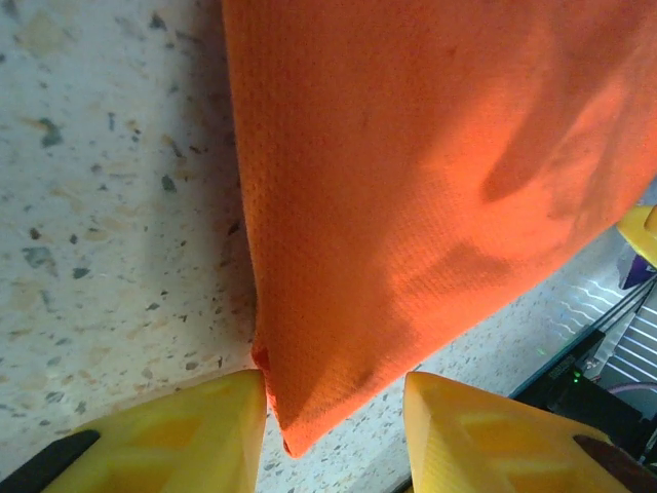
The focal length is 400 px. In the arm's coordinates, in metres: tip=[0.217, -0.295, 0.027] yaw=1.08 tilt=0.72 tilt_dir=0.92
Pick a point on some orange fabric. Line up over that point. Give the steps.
Orange fabric: at (436, 149)
Where the gripper would land: (320, 379)
Error right in the picture ~ 0.041 m
Error up in the picture ~ 0.046 m
Picture right, in the arm's axes = (cos(yaw), sin(yaw)) = (cos(1.08), sin(1.08)) = (0.471, 0.882)
Picture up, in the arm's axes = (-sin(yaw), cos(yaw)) = (-0.882, 0.471)
Move = error right * picture right + error up * picture up = 0.041 * (0.471, 0.882) + 0.046 * (-0.882, 0.471) = (-0.021, 0.058) m
Goal = tip + move = (0.217, -0.295) + (-0.021, 0.058) = (0.196, -0.237) m
Length of the move = sqrt((-0.021)**2 + 0.058**2) = 0.062 m
Lined up before moving (within 0.02 m)? 0.062 >= 0.02, so no
